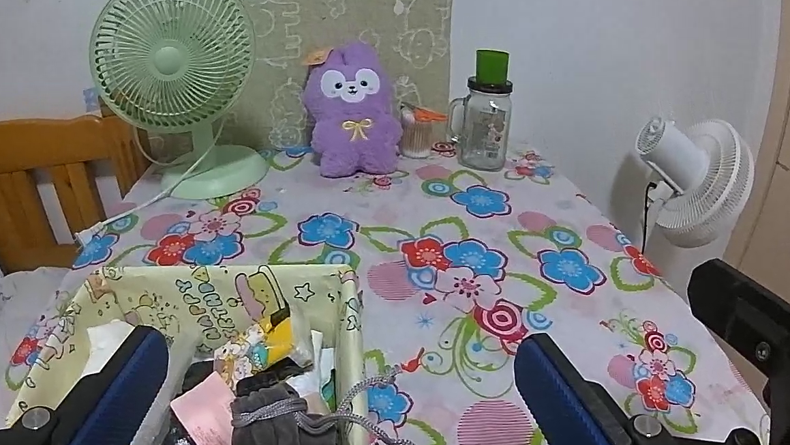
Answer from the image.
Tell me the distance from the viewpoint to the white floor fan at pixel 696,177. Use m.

0.613

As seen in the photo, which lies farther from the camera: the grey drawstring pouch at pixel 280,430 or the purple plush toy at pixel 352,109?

purple plush toy

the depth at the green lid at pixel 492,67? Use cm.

57.7

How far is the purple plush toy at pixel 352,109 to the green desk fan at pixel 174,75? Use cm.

26.7

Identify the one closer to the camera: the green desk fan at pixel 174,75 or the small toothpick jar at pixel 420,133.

green desk fan

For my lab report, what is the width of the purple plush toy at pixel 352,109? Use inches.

5.6

